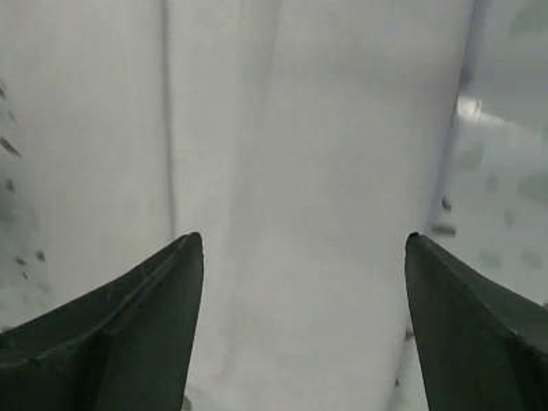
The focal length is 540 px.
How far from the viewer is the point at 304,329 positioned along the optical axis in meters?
0.30

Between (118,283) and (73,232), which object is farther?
(73,232)

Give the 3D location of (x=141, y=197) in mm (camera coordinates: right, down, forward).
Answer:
(-75, -5, 309)

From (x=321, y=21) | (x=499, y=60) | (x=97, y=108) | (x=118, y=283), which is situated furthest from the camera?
(x=97, y=108)

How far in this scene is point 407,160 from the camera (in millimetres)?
222

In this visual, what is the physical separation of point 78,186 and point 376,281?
188mm

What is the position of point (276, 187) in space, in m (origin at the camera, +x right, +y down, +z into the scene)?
(0.002, -0.009, 0.261)

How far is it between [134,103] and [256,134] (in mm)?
72

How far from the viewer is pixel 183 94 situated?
26.2cm

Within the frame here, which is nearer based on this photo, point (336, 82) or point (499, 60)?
point (499, 60)

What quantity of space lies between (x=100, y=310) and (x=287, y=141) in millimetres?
165

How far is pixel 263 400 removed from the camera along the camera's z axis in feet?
1.11

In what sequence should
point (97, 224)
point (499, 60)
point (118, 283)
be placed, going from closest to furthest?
point (118, 283) → point (499, 60) → point (97, 224)

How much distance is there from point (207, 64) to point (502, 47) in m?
0.13

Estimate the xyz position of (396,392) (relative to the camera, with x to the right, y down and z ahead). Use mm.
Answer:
(65, 99, 284)

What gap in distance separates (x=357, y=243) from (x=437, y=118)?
0.243ft

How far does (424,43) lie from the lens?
197 mm

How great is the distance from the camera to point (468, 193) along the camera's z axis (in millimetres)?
216

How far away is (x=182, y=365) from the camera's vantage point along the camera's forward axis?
12.6 cm

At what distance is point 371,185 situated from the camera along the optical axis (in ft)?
0.77

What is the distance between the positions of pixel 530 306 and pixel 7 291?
422mm

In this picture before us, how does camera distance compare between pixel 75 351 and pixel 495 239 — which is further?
pixel 495 239

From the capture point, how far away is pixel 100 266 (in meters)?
0.36
